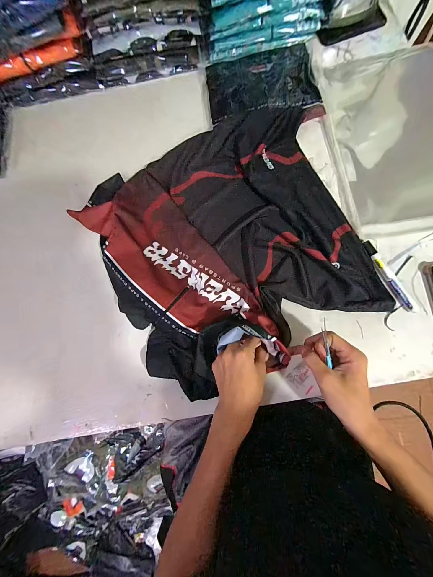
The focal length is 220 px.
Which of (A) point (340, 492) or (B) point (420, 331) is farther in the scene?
(B) point (420, 331)

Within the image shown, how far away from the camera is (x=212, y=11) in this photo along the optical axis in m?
0.417

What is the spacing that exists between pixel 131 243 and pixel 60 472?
3.442 ft

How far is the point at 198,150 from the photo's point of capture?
44.7 cm

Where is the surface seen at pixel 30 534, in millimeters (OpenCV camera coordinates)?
(-867, 1147, 1027)

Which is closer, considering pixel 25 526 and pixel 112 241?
pixel 112 241

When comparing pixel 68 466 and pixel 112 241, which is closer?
pixel 112 241

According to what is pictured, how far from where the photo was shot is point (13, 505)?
1.020 metres

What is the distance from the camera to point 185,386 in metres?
0.371

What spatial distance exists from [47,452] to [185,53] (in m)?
1.455

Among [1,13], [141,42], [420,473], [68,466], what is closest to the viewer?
[420,473]

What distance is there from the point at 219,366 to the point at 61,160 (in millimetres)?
575

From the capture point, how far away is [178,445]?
0.415 meters

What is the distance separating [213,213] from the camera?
0.434 meters

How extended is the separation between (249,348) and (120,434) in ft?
3.154

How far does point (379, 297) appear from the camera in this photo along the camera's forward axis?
37.1 centimetres

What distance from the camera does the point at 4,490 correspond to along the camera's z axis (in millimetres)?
1019

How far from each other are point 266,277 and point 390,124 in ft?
2.693

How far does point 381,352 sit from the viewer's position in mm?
370

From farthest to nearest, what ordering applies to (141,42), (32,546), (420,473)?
(32,546) > (141,42) > (420,473)

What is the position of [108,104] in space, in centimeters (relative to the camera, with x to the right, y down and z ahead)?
(-25.9, -44.0, 52.8)

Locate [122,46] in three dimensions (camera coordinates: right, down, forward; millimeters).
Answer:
(-192, -495, 451)

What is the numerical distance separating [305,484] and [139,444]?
891 mm
